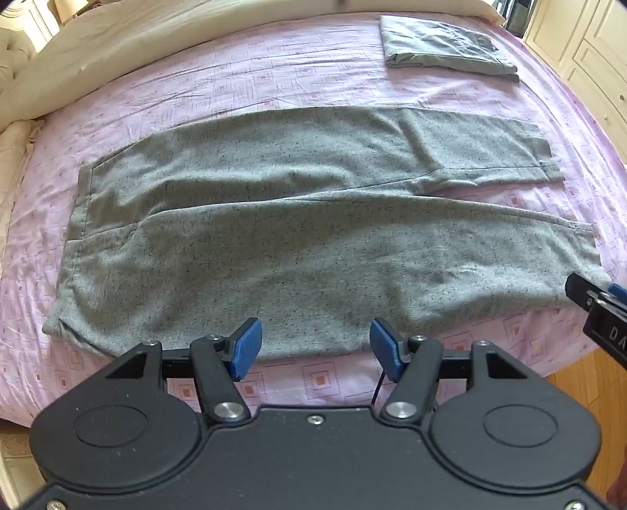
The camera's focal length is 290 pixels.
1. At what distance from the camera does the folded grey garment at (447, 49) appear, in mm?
446mm from the camera.
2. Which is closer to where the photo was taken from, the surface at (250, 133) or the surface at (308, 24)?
the surface at (250, 133)
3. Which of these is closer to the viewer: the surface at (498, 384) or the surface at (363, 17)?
That would be the surface at (498, 384).
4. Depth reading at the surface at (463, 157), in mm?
Close to 368mm.
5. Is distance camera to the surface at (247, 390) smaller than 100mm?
nope
